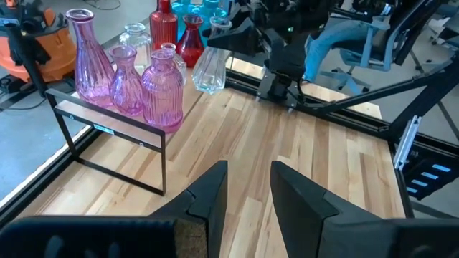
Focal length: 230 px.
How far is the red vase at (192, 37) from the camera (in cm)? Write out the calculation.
Physical span: about 10.1 cm
Opposite edges: (187, 63), (197, 16)
Span in the image = sqrt((197 - 187)^2 + (63 - 16)^2) = 48 px
Distance = focal length * physical span / span in the image = 230 * 10.1 / 48 = 48.4 cm
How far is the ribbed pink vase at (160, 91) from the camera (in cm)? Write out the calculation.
Physical span: about 5.8 cm
Opposite edges: (142, 91), (182, 91)
Span in the image = 182 - 142 = 40 px
Distance = focal length * physical span / span in the image = 230 * 5.8 / 40 = 33.4 cm
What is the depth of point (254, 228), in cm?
45.0
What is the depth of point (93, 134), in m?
0.52
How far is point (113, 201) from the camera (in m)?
0.44
